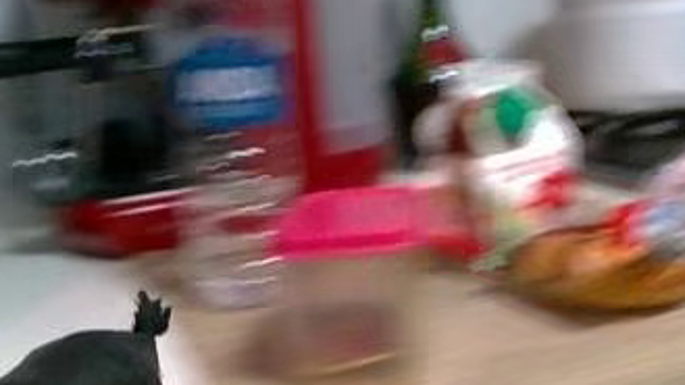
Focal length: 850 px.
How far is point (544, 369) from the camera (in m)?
0.360
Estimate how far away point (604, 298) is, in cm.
37.8
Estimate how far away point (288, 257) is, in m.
0.334
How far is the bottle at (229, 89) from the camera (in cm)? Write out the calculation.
Real size ≈ 5.9 cm
Endpoints: (174, 94), (288, 85)
Size in pixels = √((288 − 174)² + (94 − 85)²) = 114 px
Distance = focal length × real size ÷ size in pixels = 850 × 5.9 ÷ 114 = 44.0 cm
